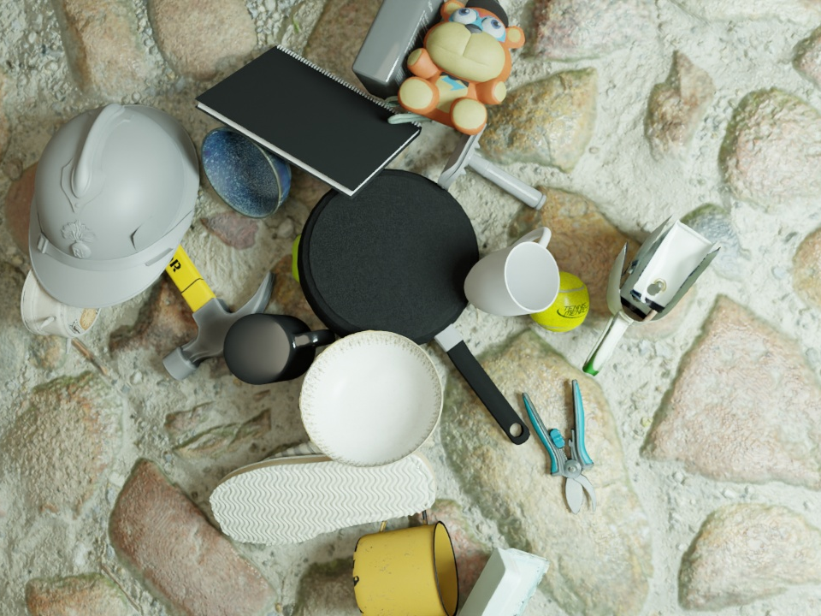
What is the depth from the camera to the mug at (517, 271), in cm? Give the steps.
Edge pixels: (464, 280), (559, 280)
Actual size parallel to the image plane ≈ 10.0 cm
Size in the image = 559 - 464 = 95 px
Focal length ≈ 780 px
Depth = focal length × actual size / size in the image = 780 × 10.0 / 95 = 82.1 cm
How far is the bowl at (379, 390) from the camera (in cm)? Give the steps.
Edge pixels: (299, 399), (442, 399)
Actual size parallel to the image plane ≈ 15.0 cm
Size in the image = 442 - 299 = 143 px
Depth = focal length × actual size / size in the image = 780 × 15.0 / 143 = 81.8 cm
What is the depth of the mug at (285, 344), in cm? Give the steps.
Edge pixels: (227, 332), (335, 340)
Actual size parallel to the image plane ≈ 12.2 cm
Size in the image = √((335 - 227)² + (340 - 332)²) = 108 px
Depth = focal length × actual size / size in the image = 780 × 12.2 / 108 = 88.1 cm
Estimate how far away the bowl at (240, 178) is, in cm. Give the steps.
Edge pixels: (201, 146), (284, 201)
Actual size parallel to the image plane ≈ 11.5 cm
Size in the image = √((284 - 201)² + (201 - 146)²) = 100 px
Depth = focal length × actual size / size in the image = 780 × 11.5 / 100 = 89.7 cm
